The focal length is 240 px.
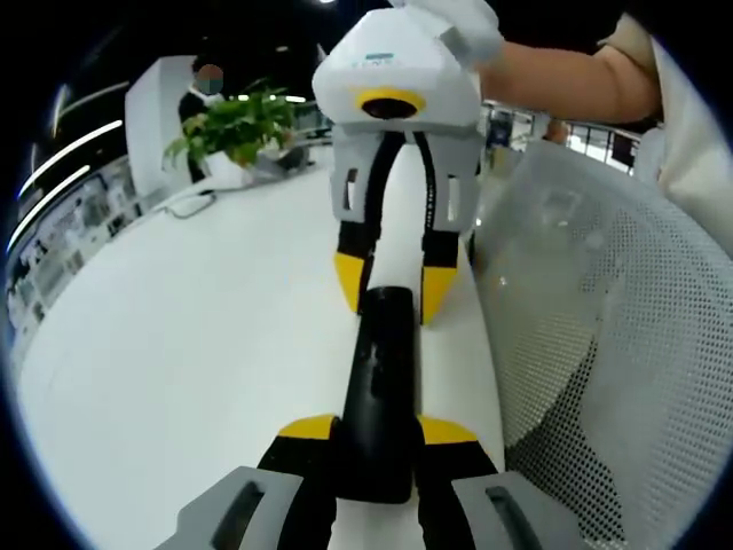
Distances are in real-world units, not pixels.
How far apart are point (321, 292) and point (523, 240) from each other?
0.633 feet

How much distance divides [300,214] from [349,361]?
11.37 inches

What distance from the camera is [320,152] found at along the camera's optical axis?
1020mm

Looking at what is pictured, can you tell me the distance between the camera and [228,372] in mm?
146

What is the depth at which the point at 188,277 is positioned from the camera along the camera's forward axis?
0.778 ft

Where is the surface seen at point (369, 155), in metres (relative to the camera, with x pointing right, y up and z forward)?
(-0.005, 0.082, 0.125)

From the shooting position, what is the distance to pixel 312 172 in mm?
630

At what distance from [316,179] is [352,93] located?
551 mm

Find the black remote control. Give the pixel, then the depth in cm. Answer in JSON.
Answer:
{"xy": [384, 390], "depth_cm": 12.2}

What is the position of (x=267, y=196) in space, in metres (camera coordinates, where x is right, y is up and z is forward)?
(-0.247, 0.220, 0.468)

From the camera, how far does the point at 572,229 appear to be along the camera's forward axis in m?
0.14

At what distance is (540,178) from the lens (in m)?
0.18

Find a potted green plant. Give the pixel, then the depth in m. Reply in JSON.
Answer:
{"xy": [236, 133], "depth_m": 0.439}

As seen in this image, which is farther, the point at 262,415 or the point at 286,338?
the point at 286,338

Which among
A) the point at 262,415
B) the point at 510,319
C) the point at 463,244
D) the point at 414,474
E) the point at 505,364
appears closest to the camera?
the point at 414,474

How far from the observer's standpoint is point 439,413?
127mm

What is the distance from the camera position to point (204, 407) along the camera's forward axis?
0.12m

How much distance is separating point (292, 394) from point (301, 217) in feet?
0.96

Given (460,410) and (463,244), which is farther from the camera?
(463,244)

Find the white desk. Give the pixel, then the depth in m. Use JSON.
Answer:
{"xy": [196, 344], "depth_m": 0.163}
